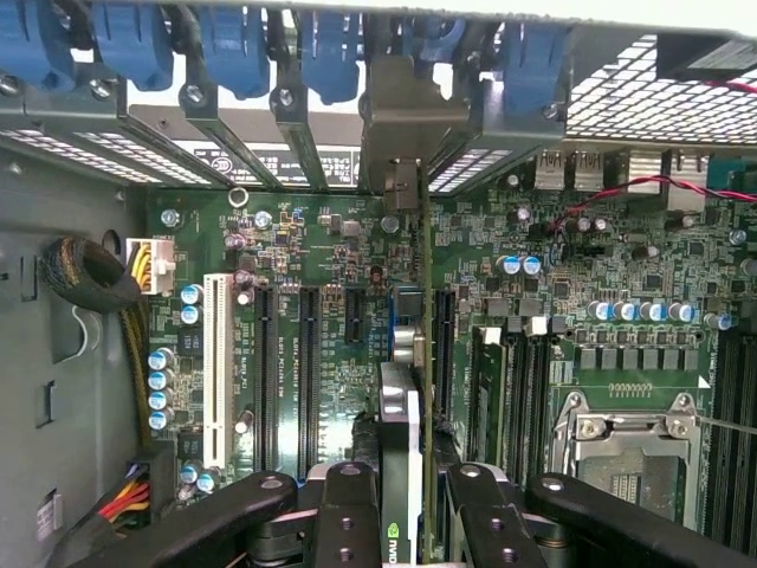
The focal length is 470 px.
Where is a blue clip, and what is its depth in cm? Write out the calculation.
Pixel: (238, 49)
Edges: (203, 56), (264, 46)
Size in the image = √((264 − 203)² + (56 − 46)²) = 62 px
Actual size ≈ 1.2 cm
Distance = focal length × actual size / size in the image = 470 × 1.2 / 62 = 9.1 cm
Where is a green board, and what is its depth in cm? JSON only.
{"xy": [308, 237], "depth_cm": 21.5}
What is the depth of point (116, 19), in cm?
8.8
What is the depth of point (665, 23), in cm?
6.8
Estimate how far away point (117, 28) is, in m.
0.089
